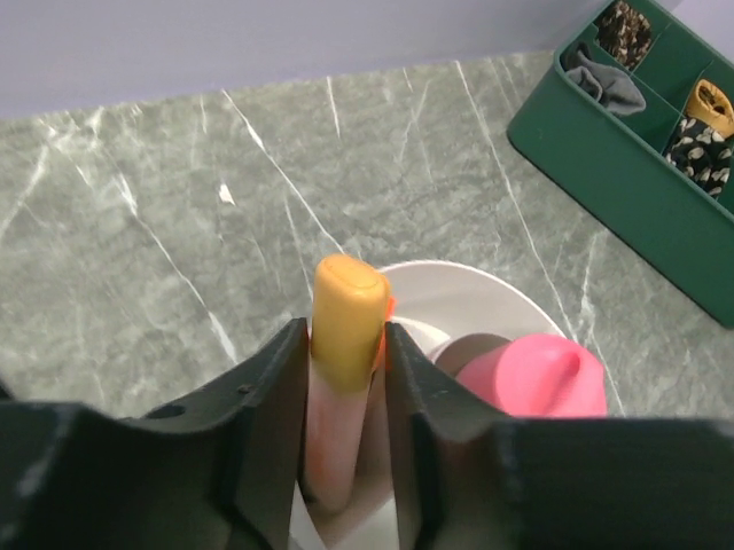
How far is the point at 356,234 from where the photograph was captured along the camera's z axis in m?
0.324

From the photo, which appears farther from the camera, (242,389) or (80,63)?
(80,63)

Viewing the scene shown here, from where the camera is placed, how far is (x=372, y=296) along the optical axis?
0.415ft

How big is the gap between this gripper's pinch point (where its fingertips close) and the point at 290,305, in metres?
0.143

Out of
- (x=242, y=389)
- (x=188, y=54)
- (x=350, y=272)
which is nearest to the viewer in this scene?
(x=242, y=389)

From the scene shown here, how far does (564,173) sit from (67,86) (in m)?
0.391

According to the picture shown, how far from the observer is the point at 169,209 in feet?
0.941

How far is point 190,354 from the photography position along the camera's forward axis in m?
0.254

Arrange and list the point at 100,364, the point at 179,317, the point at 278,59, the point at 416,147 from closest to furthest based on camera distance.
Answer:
the point at 100,364 < the point at 179,317 < the point at 278,59 < the point at 416,147

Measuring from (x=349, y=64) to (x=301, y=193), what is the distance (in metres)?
0.142

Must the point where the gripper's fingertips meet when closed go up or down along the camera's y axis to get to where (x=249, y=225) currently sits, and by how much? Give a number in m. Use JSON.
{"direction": "up", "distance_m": 0.053}

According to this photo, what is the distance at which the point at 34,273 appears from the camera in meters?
0.246

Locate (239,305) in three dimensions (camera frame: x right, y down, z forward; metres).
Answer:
(-0.077, 0.017, 0.275)

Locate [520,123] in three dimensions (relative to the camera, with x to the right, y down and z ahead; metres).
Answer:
(0.140, -0.140, 0.405)

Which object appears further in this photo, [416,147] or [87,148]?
[416,147]

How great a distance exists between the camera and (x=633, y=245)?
0.409 meters

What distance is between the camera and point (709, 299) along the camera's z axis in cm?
39.8

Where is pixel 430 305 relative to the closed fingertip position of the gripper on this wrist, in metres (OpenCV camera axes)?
(0.040, -0.003, 0.083)

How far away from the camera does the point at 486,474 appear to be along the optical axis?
1.30 inches

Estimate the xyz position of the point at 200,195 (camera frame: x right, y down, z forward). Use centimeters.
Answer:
(-11.0, -5.5, 29.8)

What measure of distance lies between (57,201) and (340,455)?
232 millimetres

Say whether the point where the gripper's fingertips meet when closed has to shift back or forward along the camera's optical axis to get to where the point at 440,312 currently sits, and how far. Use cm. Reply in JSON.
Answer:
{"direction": "forward", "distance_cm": 8.7}

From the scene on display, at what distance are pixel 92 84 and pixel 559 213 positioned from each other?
0.378 meters

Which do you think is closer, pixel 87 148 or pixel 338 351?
pixel 338 351

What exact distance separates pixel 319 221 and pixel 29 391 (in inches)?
7.59

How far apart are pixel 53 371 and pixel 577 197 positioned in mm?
419

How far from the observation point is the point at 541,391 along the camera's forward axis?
0.440 feet
